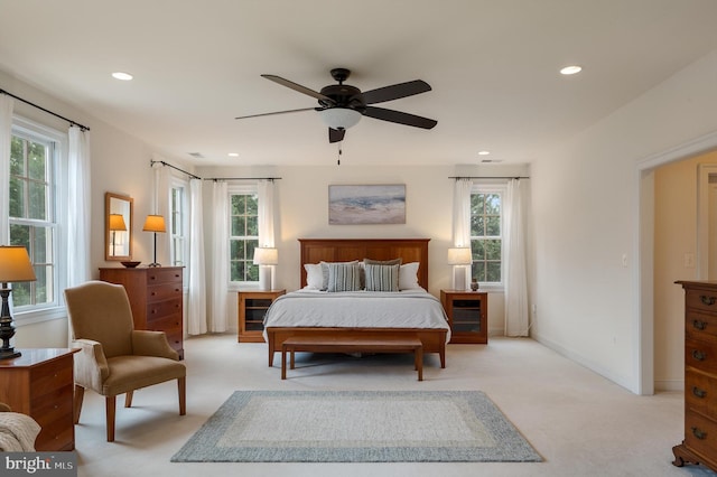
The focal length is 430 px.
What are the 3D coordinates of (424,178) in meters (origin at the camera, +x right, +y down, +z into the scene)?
(1.04, -0.95, 6.88)

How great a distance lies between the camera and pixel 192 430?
3078mm

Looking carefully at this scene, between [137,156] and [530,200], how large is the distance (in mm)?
5537

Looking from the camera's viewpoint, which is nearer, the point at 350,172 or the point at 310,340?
the point at 310,340

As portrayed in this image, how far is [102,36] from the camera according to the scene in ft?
8.93

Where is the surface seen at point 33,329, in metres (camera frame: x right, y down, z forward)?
(-2.67, 0.75, 3.55)

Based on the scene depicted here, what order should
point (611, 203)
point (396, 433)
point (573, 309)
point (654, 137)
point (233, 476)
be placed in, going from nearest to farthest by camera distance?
point (233, 476) < point (396, 433) < point (654, 137) < point (611, 203) < point (573, 309)

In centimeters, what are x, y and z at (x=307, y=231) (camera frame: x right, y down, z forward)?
(-82, -12, 692)

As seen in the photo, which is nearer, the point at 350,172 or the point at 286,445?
the point at 286,445

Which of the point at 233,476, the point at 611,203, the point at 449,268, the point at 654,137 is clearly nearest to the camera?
the point at 233,476

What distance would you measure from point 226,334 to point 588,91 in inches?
228

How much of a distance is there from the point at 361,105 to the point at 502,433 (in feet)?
8.24

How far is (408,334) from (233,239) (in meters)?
3.59

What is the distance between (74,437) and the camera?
273cm

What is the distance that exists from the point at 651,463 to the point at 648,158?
241cm

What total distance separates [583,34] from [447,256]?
4.33 m

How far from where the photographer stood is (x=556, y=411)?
3441 millimetres

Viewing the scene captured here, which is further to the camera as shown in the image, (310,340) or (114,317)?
(310,340)

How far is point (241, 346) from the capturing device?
592 centimetres

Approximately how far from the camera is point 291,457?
266cm

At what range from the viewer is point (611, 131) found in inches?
170

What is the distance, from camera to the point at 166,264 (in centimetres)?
576

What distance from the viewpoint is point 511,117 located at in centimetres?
442
